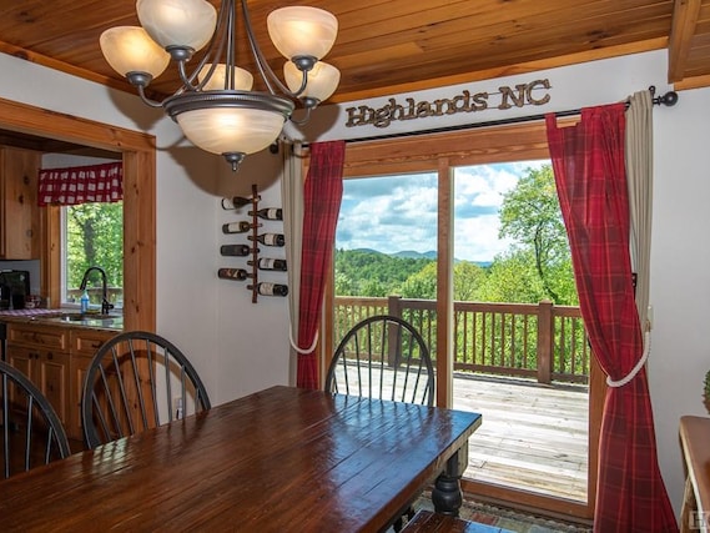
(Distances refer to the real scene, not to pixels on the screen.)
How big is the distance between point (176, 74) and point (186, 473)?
2256 millimetres

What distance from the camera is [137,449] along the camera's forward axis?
167cm

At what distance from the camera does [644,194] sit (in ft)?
7.89

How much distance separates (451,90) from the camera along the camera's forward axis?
2969 mm

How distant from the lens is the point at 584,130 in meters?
2.51

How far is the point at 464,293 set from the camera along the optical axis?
4186mm

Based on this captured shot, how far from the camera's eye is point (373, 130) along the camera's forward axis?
3.22m

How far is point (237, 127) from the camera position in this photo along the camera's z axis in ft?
4.87

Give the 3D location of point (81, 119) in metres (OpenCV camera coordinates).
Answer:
(-1.44, -0.78, 2.91)

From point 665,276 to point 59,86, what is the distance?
311 centimetres

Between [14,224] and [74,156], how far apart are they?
2.34 feet

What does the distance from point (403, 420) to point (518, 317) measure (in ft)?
10.2

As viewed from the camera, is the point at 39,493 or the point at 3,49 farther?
the point at 3,49

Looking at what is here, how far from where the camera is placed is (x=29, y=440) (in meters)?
1.64

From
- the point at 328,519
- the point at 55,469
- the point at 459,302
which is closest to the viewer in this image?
the point at 328,519

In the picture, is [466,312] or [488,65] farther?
[466,312]

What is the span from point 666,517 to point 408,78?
247 centimetres

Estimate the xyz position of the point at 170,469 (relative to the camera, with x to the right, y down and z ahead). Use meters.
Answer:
(-0.51, 0.56, 1.52)

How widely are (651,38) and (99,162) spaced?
4046 mm

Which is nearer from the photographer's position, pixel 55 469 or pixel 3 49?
pixel 55 469

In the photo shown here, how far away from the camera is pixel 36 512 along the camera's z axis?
1259 mm

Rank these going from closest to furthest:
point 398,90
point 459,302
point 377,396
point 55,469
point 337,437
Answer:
point 55,469
point 337,437
point 398,90
point 377,396
point 459,302

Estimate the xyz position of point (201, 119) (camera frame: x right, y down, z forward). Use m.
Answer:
(-0.41, -0.40, 1.47)
